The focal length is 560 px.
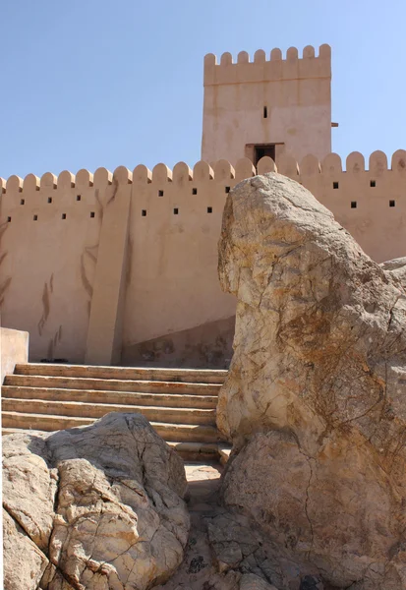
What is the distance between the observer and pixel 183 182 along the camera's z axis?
35.7 feet

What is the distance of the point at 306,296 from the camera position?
11.7 feet

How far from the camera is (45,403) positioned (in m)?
7.30

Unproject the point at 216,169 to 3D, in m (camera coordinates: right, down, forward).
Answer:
(0.26, -2.40, 10.74)

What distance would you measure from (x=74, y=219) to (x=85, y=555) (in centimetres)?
942

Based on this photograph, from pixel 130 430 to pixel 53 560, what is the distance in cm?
98

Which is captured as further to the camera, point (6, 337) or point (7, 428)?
point (6, 337)

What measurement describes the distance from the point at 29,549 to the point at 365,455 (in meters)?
1.87

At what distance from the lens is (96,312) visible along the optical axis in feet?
35.3

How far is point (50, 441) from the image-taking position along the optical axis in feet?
11.1

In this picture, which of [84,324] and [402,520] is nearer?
[402,520]

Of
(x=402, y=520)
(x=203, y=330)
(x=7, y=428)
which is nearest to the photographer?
(x=402, y=520)

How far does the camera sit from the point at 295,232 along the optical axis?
369 cm

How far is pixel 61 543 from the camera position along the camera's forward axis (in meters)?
2.70

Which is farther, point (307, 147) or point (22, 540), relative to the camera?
point (307, 147)

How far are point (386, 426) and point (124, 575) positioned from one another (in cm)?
161

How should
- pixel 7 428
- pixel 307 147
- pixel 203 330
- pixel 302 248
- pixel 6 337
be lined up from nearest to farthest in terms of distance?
pixel 302 248, pixel 7 428, pixel 6 337, pixel 203 330, pixel 307 147

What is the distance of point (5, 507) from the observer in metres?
2.68

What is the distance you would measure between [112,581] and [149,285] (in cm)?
833

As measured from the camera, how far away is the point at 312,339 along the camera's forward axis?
3482mm

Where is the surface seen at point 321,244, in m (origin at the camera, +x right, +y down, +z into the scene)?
(0.77, -0.33, 3.63)

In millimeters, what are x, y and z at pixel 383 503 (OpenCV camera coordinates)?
(1016, 1173, 3154)

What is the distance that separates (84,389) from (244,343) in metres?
4.35
